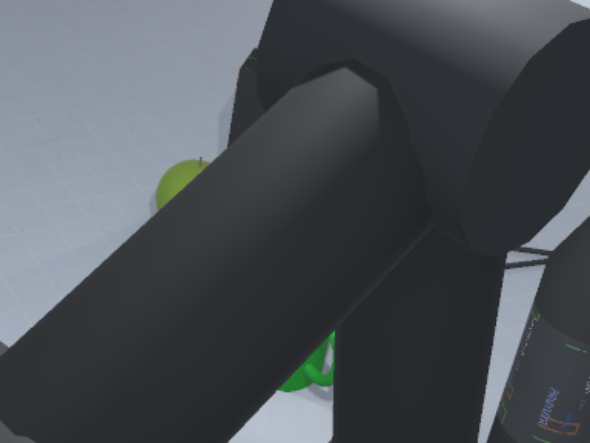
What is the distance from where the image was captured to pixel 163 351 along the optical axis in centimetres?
28.2

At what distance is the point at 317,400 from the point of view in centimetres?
88.3

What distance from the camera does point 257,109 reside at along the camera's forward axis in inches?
40.90

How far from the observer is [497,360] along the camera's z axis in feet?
3.181

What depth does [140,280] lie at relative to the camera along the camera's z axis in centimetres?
29.0

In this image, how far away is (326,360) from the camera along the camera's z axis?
928mm

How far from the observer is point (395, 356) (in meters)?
0.398

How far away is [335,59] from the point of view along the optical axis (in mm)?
327

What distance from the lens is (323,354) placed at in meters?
0.892
